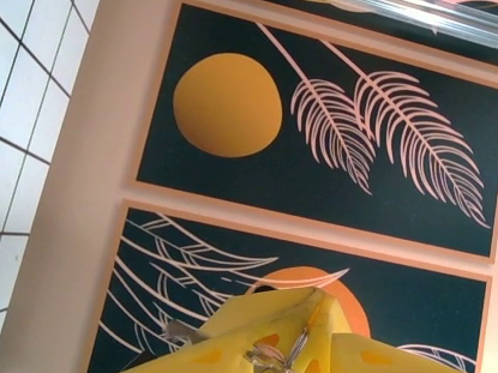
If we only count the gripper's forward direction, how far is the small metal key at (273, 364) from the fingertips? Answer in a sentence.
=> Along where the gripper points, the separation between its tips and the small metal key at (273, 364) is 7 mm.
